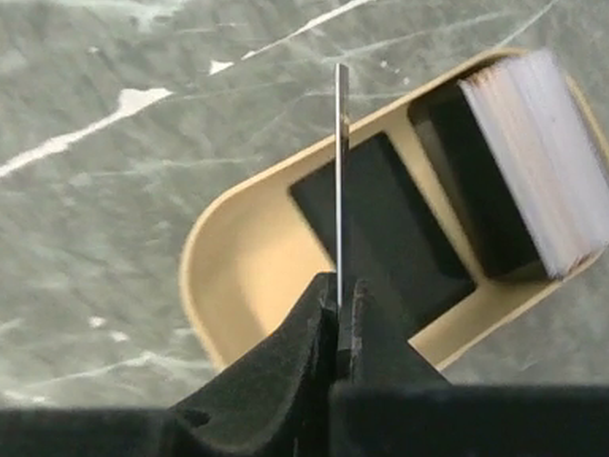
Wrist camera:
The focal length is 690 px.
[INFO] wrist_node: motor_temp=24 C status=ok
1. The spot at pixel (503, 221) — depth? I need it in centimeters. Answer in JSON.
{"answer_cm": 27.9}
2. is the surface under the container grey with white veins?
Yes, it's grey with white marble-like veins.
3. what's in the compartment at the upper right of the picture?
a stack of pale cards or papers
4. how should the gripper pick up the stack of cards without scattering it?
squeeze gently across the whole stack
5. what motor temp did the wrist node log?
24 C
